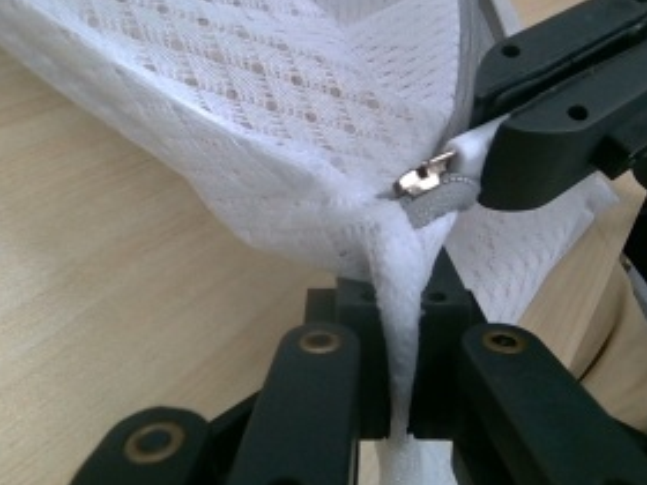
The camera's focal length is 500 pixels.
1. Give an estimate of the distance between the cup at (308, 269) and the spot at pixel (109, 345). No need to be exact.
I'd need a view that shows the cup, and this one doesn't.
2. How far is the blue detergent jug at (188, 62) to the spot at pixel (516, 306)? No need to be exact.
I can't find the blue detergent jug in this picture.
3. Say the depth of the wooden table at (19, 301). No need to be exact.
0.12 meters.
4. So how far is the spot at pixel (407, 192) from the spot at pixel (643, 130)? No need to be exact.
0.04 meters.
